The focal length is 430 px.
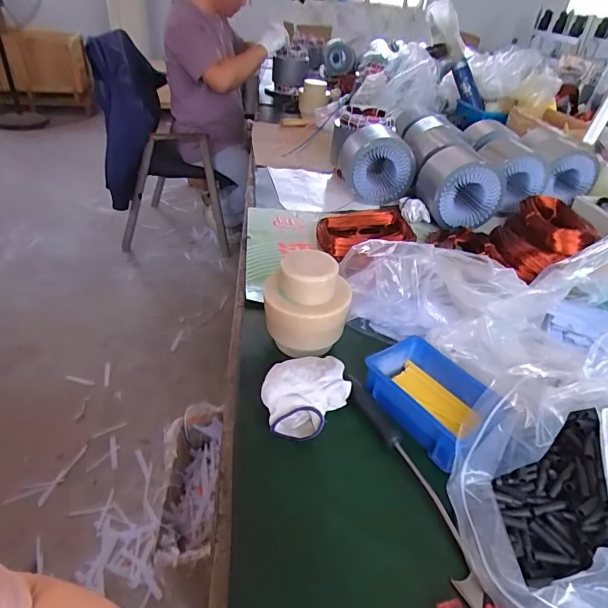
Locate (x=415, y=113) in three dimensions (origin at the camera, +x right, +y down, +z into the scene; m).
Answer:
(0.354, -0.604, 1.364)

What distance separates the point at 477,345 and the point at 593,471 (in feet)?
0.662

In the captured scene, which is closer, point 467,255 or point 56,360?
point 467,255

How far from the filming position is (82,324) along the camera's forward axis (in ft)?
5.664

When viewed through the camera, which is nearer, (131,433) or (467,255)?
(467,255)

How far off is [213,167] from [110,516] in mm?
1643

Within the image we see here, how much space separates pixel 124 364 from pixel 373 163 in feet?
3.934

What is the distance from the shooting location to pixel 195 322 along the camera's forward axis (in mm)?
1944

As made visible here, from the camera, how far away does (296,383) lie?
1.624ft

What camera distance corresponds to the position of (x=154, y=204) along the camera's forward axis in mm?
2751

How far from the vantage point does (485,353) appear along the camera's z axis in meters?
0.571

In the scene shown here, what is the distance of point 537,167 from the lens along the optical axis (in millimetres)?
1077

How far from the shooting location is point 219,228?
253.6 cm

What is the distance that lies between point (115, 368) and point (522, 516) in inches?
60.49

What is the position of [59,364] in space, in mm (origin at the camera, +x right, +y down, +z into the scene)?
(-918, 228, 1615)

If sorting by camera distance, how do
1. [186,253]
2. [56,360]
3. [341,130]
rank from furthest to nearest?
[186,253] → [56,360] → [341,130]

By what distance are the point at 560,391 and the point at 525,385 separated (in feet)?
0.096

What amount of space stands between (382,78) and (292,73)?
778 millimetres

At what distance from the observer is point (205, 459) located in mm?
1146

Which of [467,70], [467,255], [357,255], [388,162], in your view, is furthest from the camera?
[467,70]

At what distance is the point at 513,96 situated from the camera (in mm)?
1790

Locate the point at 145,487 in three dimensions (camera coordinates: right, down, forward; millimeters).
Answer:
(-473, 547, 1282)

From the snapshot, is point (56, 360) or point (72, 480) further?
point (56, 360)
